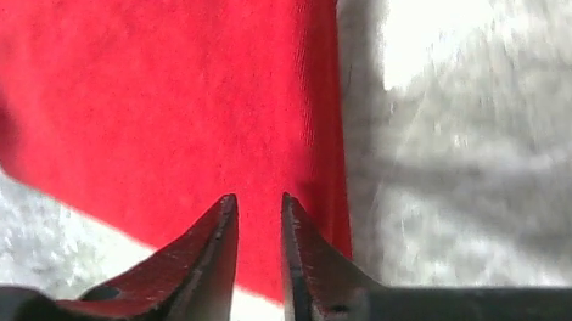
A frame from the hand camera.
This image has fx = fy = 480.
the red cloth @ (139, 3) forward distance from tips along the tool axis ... 76mm
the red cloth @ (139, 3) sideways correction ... 47mm left
